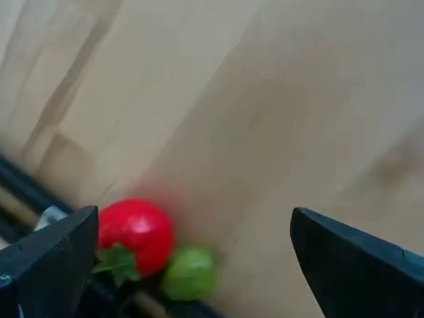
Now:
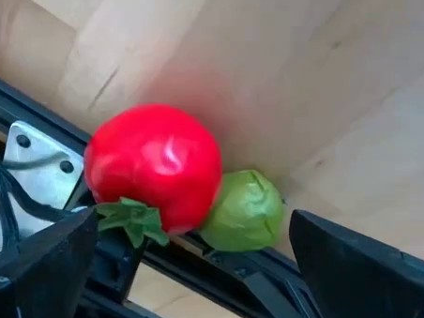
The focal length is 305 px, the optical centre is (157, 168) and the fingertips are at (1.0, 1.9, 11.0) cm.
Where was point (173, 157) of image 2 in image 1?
[144, 223]
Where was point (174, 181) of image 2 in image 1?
[145, 236]
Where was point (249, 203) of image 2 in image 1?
[193, 261]
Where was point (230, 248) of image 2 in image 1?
[183, 296]
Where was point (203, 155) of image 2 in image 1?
[161, 224]
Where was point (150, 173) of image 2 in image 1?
[131, 231]
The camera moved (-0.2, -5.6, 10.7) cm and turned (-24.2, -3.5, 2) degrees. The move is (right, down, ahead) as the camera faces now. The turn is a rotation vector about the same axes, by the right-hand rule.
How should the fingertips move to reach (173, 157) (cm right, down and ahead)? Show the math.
In image 1: (144, 223)
Lens distortion: small
Corrected for the turn = (144, 223) rotated by (24.2, 3.5, -2) degrees = (163, 92)
Parallax in y = 92 - 157 = -65 px
Pixels from centre = 92 - 168 = -76 px
Depth = (focal length * move down - pixels from centre * move ahead) / parallax = (305 * (-5.6) - (-76) * 10.7) / (-65) = (-1708 - (-813.2)) / (-65) = -894.8 / (-65) = 13.8 cm
Right of the camera = (x - centre x) * depth / focal length = (173 - 157) * 13.8 / 305 = 0.7 cm
Down from the camera = (y - centre y) * depth / focal length = (157 - 168) * 13.8 / 305 = -0.5 cm
From the fingertips = (right, down, depth) - fingertips = (0.7, -0.5, 13.8) - (1.0, 1.9, 11.0) = (-0.3, -2.4, 2.8) cm
Between the fingers? no
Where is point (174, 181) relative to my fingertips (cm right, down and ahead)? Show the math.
In image 1: (145, 236)
Lens distortion: small
Corrected for the turn = (145, 236) rotated by (24.2, 3.5, -2) degrees = (164, 105)
Parallax in y = 105 - 181 = -76 px
Pixels from centre = 105 - 168 = -63 px
Depth = (focal length * move down - pixels from centre * move ahead) / parallax = (305 * (-5.6) - (-63) * 10.7) / (-76) = (-1708 - (-674.1)) / (-76) = -1033.9 / (-76) = 13.6 cm
Right of the camera = (x - centre x) * depth / focal length = (174 - 157) * 13.6 / 305 = 0.8 cm
Down from the camera = (y - centre y) * depth / focal length = (181 - 168) * 13.6 / 305 = 0.6 cm
From the fingertips = (right, down, depth) - fingertips = (0.8, 0.6, 13.6) - (1.0, 1.9, 11.0) = (-0.2, -1.3, 2.6) cm
Between the fingers? no
